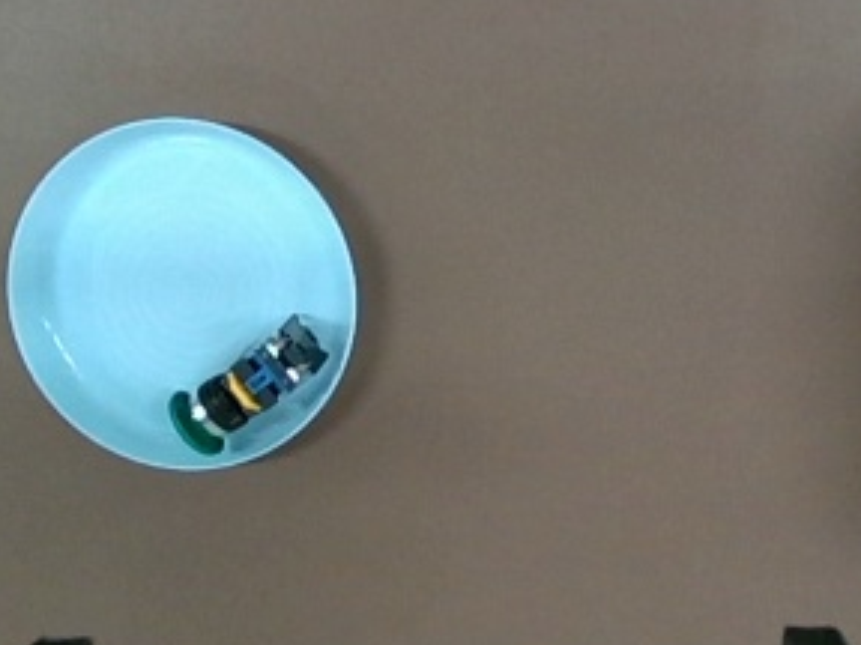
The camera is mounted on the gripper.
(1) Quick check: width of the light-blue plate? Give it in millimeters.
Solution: 182 mm
